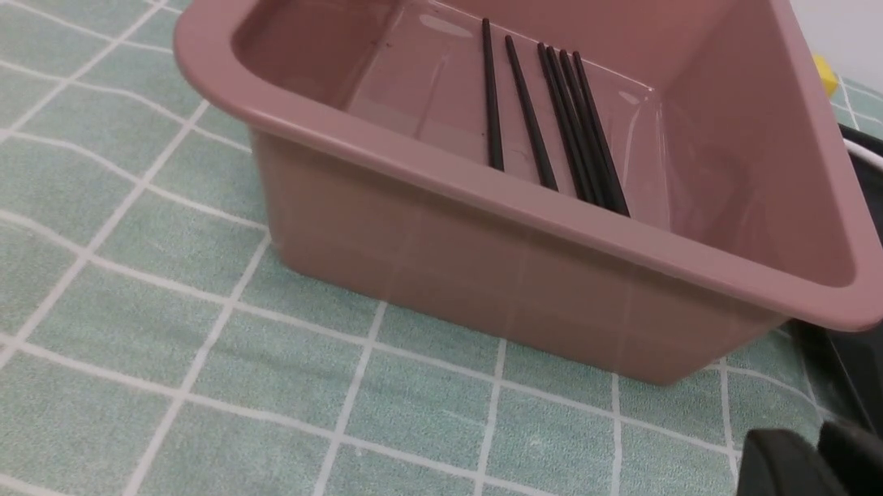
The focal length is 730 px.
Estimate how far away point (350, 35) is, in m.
0.333
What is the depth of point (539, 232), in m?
0.215
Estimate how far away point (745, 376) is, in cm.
31.4
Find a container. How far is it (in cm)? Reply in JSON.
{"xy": [527, 214], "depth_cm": 19.7}
